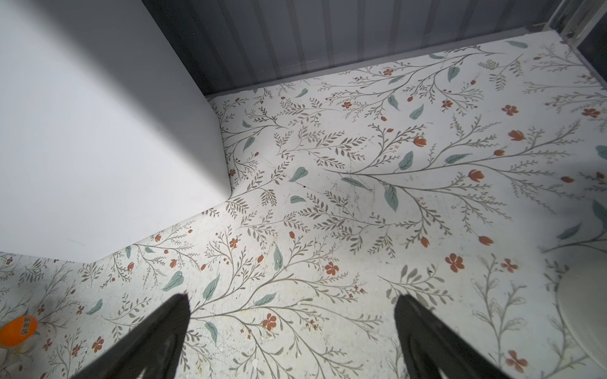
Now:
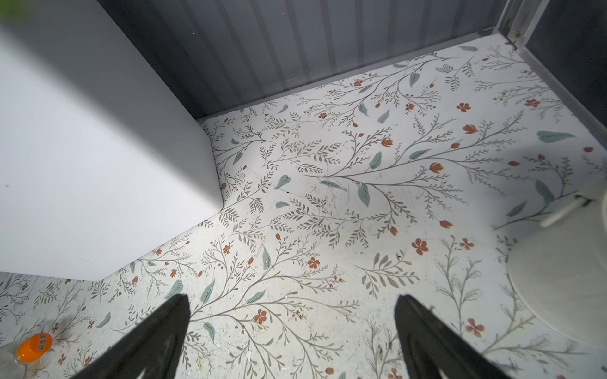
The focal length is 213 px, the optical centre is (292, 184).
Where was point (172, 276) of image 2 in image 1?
[171, 266]
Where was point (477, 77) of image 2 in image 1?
[526, 78]
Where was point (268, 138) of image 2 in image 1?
[284, 124]
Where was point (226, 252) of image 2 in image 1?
[233, 246]
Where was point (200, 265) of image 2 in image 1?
[204, 257]
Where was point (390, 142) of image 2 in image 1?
[423, 142]
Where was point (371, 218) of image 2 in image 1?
[400, 224]
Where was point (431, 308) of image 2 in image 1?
[465, 334]
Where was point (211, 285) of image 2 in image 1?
[215, 281]
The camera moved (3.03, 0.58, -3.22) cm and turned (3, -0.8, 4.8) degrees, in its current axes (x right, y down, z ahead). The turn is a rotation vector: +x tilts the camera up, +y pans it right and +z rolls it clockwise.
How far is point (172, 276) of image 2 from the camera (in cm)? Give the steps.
Same point in image 1: (171, 266)
Lens distortion: small, but non-square pixels can throw off triangulation
Depth ~ 33.6 cm
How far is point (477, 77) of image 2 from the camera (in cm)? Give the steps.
Same point in image 1: (526, 78)
Lens distortion: small, but non-square pixels can throw off triangulation
Depth ~ 32.8 cm
